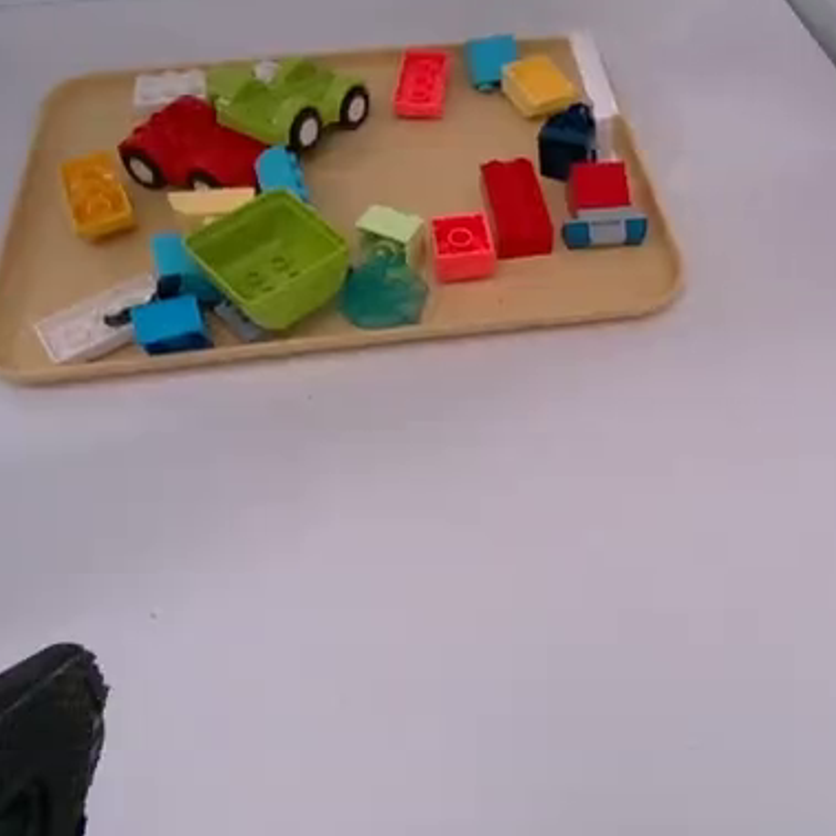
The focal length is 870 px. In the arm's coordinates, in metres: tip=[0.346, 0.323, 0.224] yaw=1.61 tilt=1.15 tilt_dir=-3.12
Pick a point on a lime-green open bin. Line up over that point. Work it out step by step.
Lime-green open bin: at (268, 256)
Going straight down, the gripper lands: below the image
Offset right in the image ≈ -0.130 m
Offset up in the image ≈ 0.315 m
Image right, in the arm's axes = (cos(yaw), sin(yaw)) = (cos(1.61), sin(1.61)) = (-0.039, 0.999)
Image up, in the arm's axes = (-sin(yaw), cos(yaw)) = (-0.999, -0.039)
Move = offset right × image right + offset up × image up = -0.130 × (-0.039, 0.999) + 0.315 × (-0.999, -0.039) = (-0.310, -0.142) m
Target = tip + move = (0.346, 0.323) + (-0.310, -0.142) = (0.036, 0.181) m
Distance to move = √((-0.310)² + (-0.142)²) = 0.341 m
Lined up already (within 0.02 m)? 0.341 ≥ 0.02, so no
